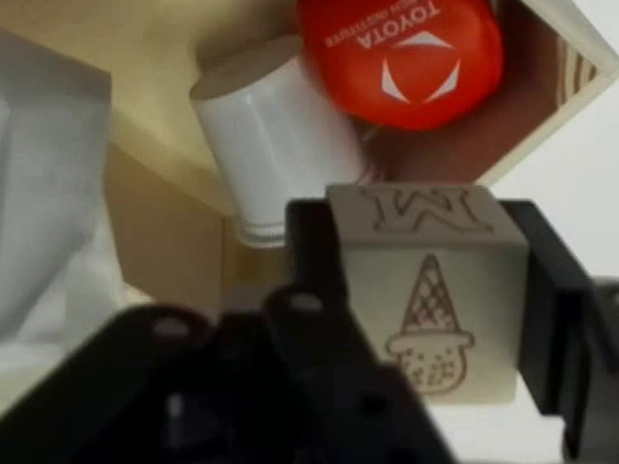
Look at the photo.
Find the distance between the white cylinder at (276, 135) and the camera. Answer in a sentence.
Answer:
The estimated depth of the white cylinder at (276, 135) from the camera is 9.3 in.
Looking at this photo, is the pale wooden block at (433, 327) farther from the camera than the point at (122, 387)?
Answer:
yes
Based on this photo, what's the distance between the point at (610, 386) and the pale wooden block at (433, 327)? Answer in a sentence.
Answer:
A straight line from the point at (610, 386) to the pale wooden block at (433, 327) would be 1.7 in long.
The point at (457, 295) is how far from the camera? Answer in a sentence.
Answer:
The distance from the camera to the point at (457, 295) is 6.0 in.
